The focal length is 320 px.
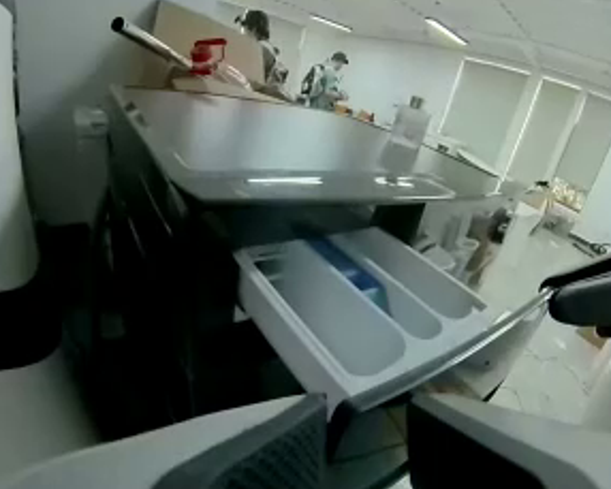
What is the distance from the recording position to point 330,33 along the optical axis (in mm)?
6036

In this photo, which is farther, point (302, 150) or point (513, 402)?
point (513, 402)

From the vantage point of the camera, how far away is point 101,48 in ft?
3.825

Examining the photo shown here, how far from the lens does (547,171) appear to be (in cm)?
464.6

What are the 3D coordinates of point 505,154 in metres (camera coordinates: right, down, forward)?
(3.567, -1.655, 4.968)

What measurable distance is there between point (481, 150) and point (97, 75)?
579.6cm

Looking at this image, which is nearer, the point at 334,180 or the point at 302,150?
the point at 334,180

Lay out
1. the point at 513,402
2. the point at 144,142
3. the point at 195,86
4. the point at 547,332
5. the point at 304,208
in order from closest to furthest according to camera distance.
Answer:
the point at 304,208 < the point at 144,142 < the point at 195,86 < the point at 513,402 < the point at 547,332

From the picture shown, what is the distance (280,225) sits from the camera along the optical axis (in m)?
0.226

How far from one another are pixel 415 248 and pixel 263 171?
6.83 inches

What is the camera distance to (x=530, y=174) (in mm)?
4830

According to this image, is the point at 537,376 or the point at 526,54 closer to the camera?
the point at 537,376

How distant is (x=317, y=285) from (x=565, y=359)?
2.628 metres

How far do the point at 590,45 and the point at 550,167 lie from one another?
7.651 feet

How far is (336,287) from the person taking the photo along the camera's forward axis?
0.203 meters

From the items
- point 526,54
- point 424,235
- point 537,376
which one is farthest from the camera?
point 526,54

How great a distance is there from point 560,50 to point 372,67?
345.4 centimetres

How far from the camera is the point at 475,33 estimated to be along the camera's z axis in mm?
4320

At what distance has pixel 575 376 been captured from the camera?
65.38 inches

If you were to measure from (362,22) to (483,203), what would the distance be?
639.2 centimetres

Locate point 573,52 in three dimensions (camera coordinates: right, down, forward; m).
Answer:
(3.815, -2.895, 3.254)

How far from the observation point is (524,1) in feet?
8.747

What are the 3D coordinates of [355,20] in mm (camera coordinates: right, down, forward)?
(799, -4211, 5229)
